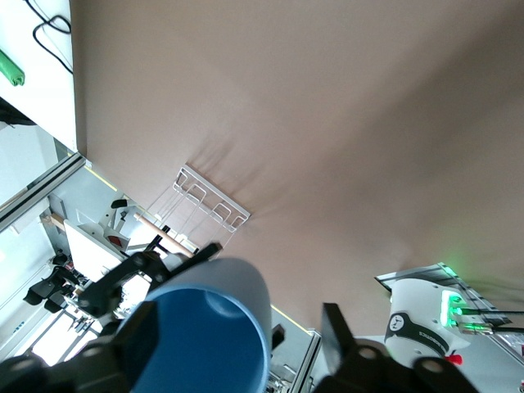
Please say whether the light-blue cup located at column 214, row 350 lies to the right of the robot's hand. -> No.
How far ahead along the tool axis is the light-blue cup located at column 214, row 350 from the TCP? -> ~8.2 centimetres.
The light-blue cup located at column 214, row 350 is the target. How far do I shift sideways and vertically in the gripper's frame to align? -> Left by 2.9 centimetres, down by 7.3 centimetres.
